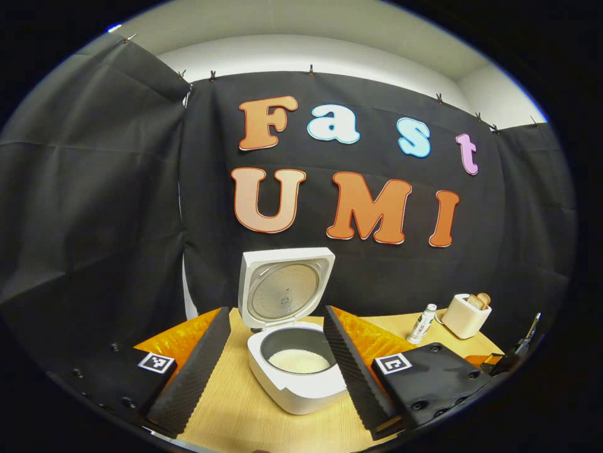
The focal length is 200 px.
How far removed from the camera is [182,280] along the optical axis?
0.857 m

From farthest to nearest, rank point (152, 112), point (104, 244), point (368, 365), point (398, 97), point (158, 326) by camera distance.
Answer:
1. point (398, 97)
2. point (158, 326)
3. point (152, 112)
4. point (104, 244)
5. point (368, 365)

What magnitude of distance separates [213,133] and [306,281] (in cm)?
86.1

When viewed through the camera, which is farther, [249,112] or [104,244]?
[249,112]

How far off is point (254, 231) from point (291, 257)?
0.494 m

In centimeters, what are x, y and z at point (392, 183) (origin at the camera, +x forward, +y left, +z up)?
(79.4, -40.2, 21.0)

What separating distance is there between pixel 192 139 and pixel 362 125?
80.8 cm

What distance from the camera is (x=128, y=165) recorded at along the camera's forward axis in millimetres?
489

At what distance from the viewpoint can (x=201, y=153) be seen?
0.814 meters

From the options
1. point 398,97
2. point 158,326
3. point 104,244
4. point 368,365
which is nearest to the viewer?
point 368,365

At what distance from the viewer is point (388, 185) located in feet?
2.611

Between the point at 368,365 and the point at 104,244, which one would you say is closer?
the point at 368,365

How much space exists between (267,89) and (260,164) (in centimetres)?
47.2

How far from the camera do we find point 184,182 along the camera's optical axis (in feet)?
2.707

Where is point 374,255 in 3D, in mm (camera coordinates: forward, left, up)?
(839, -326, -143)

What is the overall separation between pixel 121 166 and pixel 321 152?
2.601 feet

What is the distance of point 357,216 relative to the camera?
2.684 feet

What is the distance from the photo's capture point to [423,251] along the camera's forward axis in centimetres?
82.7

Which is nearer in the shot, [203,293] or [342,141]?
[342,141]

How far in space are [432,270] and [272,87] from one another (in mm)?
1289

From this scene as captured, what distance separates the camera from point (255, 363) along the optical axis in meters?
0.351

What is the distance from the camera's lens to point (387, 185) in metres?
0.795

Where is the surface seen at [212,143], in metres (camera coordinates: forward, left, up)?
(0.816, 0.411, 0.453)
